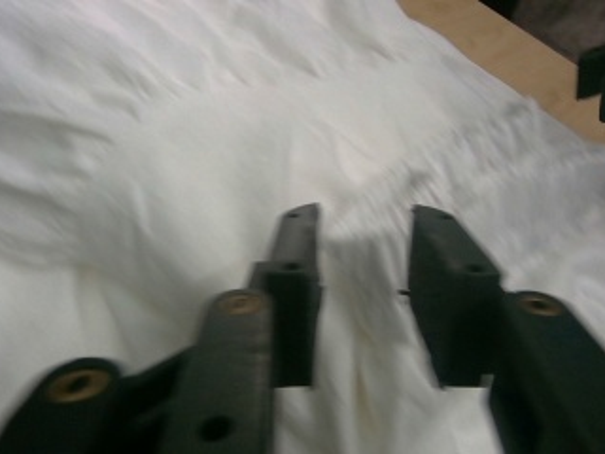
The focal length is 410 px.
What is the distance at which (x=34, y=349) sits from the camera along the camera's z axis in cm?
16.0

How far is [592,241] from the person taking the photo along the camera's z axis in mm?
254

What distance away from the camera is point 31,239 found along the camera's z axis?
0.186 meters

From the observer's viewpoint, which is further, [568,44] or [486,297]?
[568,44]

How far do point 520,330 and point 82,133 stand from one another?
0.701 ft

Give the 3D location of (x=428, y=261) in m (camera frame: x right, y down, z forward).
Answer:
(0.027, 0.008, 0.088)

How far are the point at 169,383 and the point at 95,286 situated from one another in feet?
0.444

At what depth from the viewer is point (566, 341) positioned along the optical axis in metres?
0.058

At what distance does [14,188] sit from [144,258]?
72 mm

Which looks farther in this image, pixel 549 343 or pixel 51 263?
pixel 51 263

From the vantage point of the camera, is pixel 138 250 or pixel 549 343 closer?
pixel 549 343

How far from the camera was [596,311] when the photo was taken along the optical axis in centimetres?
22.4

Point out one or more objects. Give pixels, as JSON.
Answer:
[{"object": "band", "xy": [483, 152]}]

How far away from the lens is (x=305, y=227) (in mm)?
97

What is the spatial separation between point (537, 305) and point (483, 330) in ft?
0.035

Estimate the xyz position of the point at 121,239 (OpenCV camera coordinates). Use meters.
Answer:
(-0.078, 0.005, 0.182)

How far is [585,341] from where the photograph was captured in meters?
0.058

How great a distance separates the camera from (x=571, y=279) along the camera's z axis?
233 mm
